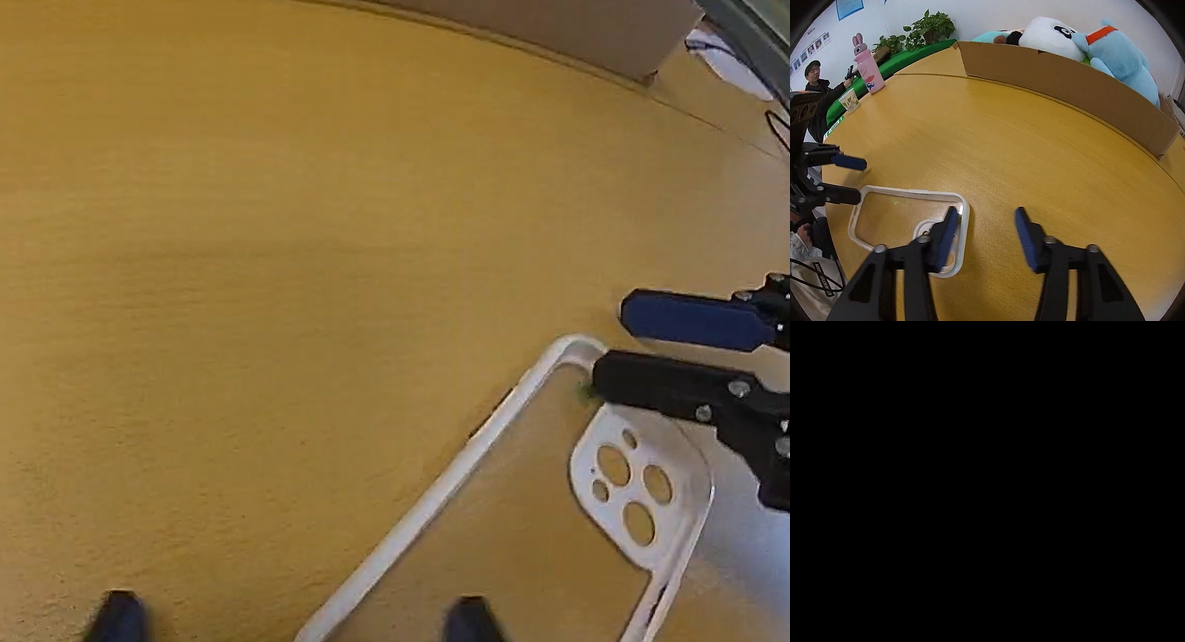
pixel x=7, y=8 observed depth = 218 millimeters.
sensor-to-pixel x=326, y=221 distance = 210 millimeters.
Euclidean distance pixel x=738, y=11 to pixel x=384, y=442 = 996 millimeters.
